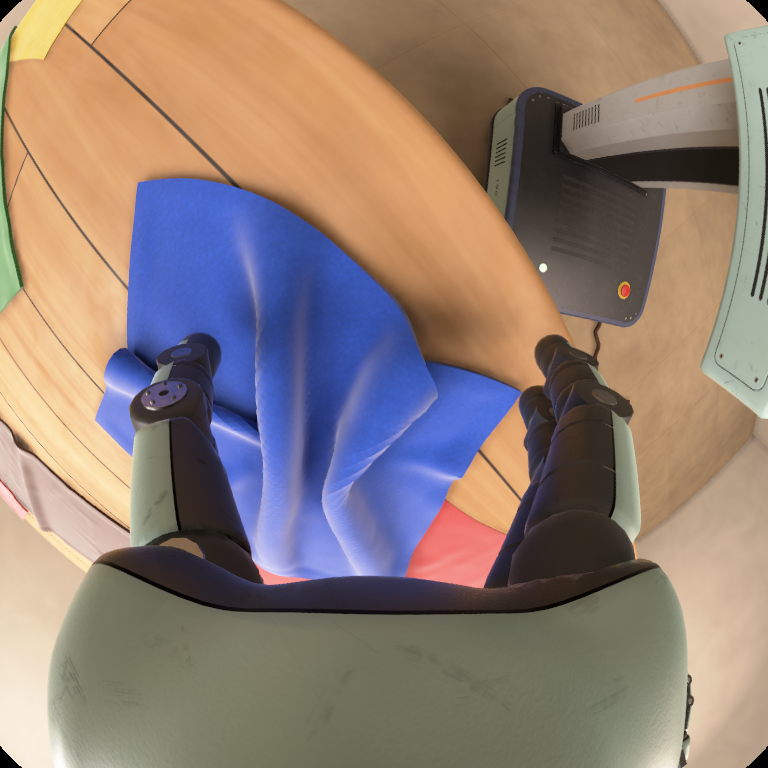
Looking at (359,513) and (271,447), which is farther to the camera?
(359,513)

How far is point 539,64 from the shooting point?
0.536 m

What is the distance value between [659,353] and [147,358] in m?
1.603

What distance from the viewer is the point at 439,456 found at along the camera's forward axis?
213 millimetres

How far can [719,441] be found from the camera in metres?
1.339

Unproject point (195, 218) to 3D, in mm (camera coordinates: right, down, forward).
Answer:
(-104, -91, 138)

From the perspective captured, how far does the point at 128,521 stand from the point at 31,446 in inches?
7.21

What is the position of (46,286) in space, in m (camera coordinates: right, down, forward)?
(-0.275, -0.080, 0.144)

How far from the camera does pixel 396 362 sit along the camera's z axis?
15.7 cm

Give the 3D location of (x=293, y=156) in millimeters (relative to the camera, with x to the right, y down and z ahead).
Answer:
(-46, -117, 130)

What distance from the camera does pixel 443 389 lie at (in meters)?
0.192

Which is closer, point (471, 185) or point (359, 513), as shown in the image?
point (471, 185)

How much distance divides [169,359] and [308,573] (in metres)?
0.281

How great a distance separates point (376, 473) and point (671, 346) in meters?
1.516

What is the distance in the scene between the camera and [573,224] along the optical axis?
0.574 m

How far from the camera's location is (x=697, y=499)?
1568 mm

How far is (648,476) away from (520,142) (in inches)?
75.57

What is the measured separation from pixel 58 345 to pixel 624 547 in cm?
35.2

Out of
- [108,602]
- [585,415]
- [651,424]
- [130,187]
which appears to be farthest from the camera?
[651,424]

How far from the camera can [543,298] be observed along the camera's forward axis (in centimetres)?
16.9

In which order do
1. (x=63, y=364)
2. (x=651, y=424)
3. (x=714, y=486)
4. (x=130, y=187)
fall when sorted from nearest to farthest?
(x=130, y=187), (x=63, y=364), (x=651, y=424), (x=714, y=486)

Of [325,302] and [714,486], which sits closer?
[325,302]

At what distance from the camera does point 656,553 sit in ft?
5.222
